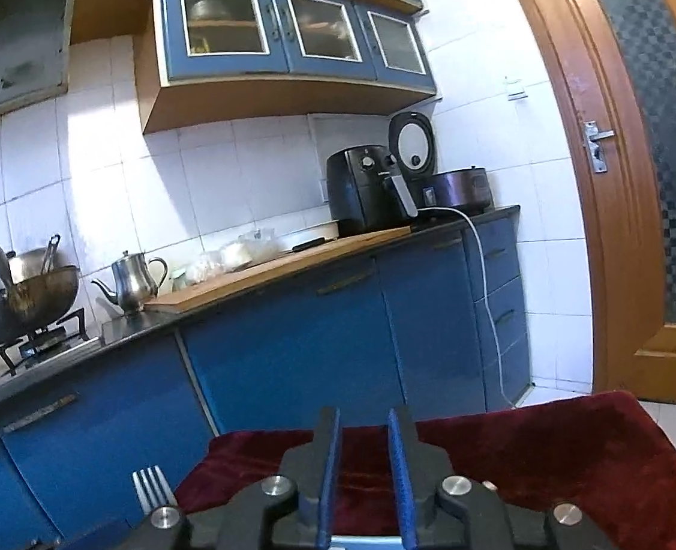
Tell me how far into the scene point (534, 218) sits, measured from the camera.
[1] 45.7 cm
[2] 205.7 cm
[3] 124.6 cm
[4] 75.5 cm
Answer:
3
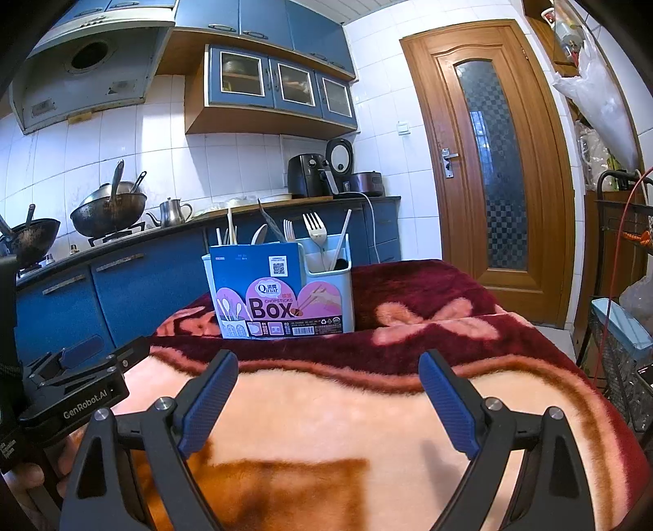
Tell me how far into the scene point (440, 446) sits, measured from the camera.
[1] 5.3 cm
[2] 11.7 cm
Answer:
2
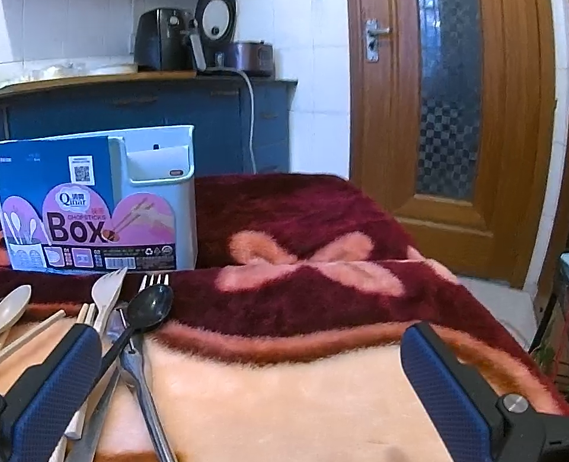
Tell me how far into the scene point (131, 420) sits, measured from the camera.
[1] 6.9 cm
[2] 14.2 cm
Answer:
2
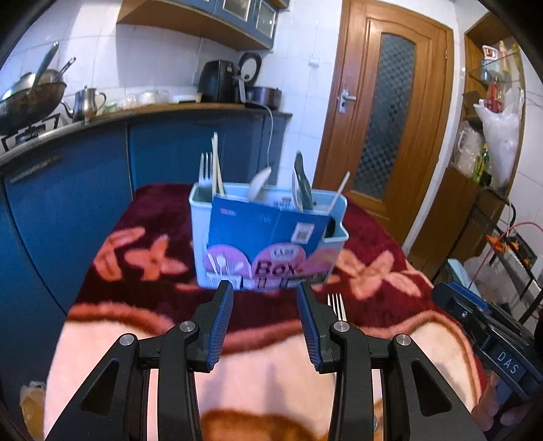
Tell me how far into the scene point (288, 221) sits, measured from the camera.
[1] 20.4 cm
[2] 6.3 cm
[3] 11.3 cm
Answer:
1
